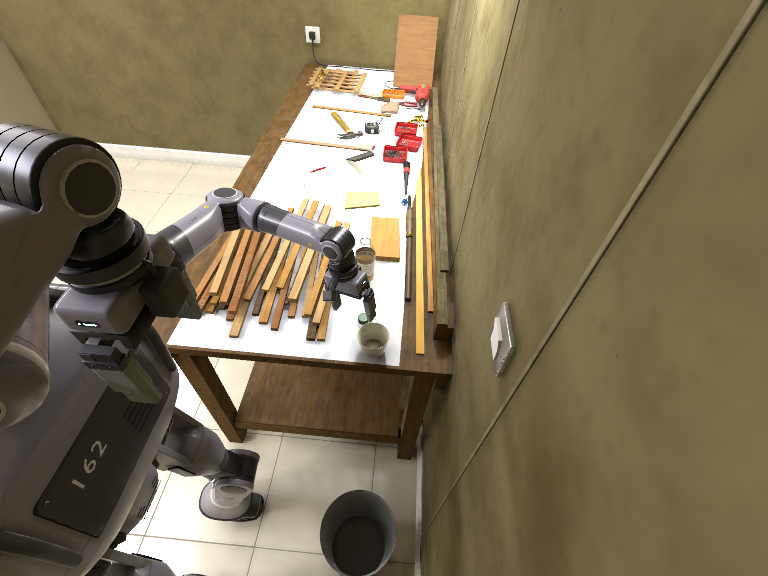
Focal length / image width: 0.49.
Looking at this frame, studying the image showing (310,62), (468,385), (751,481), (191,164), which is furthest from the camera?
(191,164)

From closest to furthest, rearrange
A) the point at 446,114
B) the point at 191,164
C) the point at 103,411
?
the point at 103,411, the point at 446,114, the point at 191,164

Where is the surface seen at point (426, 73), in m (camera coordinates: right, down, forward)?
(0.245, -1.236, 2.250)

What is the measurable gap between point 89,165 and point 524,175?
534mm

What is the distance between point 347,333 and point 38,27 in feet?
9.807

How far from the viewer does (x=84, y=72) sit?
2603mm

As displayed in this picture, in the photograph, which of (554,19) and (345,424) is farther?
(345,424)

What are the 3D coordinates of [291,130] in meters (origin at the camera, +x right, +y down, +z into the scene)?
(-0.442, -0.753, 1.867)

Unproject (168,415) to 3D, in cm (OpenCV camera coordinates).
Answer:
(-37.9, 22.4, 68.7)

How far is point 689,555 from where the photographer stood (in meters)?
0.225

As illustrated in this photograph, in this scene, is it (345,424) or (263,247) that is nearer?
(263,247)

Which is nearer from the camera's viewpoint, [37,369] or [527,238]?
[37,369]

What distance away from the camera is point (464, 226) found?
1.072 metres

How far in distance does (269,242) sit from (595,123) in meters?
1.102

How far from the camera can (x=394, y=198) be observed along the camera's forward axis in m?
1.542

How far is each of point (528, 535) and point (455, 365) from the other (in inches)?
22.43

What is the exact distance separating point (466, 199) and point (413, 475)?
1.140m

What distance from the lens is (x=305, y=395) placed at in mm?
1576

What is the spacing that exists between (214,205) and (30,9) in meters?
2.750

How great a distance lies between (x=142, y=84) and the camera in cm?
263.1

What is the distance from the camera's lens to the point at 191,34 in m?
2.381

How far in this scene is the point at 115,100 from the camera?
2729mm

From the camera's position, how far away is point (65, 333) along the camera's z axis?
518 millimetres
